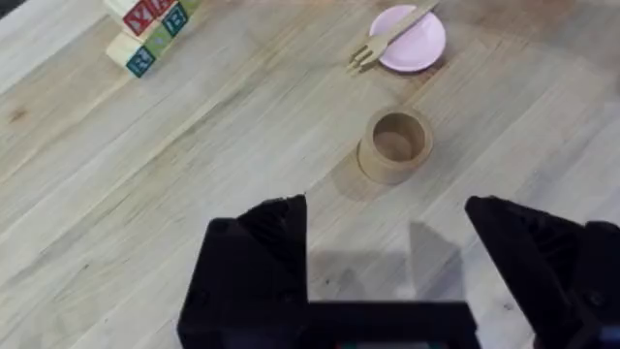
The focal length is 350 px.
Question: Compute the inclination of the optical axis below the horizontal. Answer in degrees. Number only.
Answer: 75

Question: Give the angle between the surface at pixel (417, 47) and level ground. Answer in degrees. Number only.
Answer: 3

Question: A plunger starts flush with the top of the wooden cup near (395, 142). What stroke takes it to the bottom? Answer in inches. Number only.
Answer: 1.8

